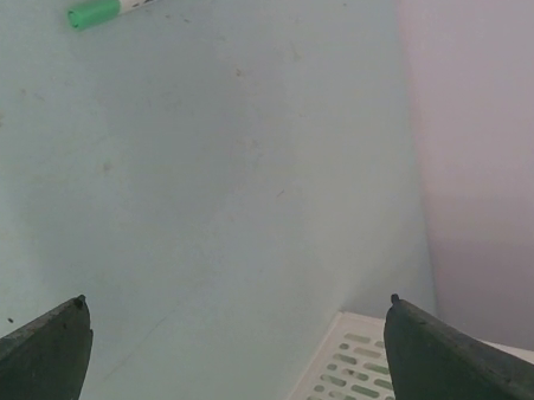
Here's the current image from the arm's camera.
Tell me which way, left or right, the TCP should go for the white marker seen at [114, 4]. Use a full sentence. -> With respect to the fingers, the white marker seen at [114, 4] is located on the left.
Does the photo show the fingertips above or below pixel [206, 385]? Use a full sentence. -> In the photo, the fingertips are above pixel [206, 385].
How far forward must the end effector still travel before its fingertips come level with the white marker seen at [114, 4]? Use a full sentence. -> Along the gripper's pointing direction, the white marker seen at [114, 4] lies ahead of the fingertips by 22 cm.
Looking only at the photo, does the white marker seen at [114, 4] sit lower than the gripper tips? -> No.
